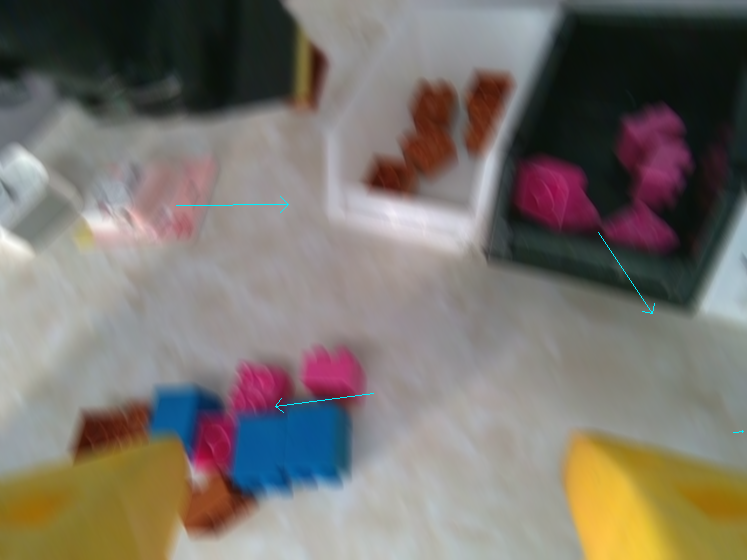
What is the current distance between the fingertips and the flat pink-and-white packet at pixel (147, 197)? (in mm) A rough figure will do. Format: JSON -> {"value_mm": 405}
